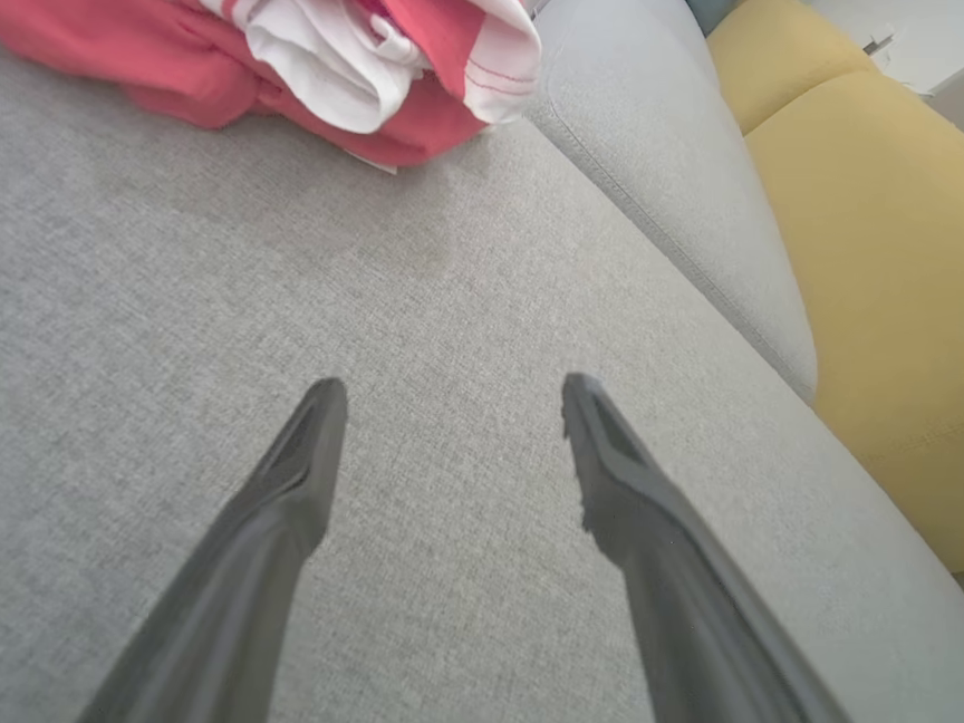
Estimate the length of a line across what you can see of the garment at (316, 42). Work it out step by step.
Physical size ≈ 15.9 cm
Edges: (3, 42), (538, 42)
Size in pixels = 538 − 3 = 535 px
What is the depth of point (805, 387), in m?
0.683
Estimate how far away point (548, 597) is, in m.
0.175
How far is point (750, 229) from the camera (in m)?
0.708
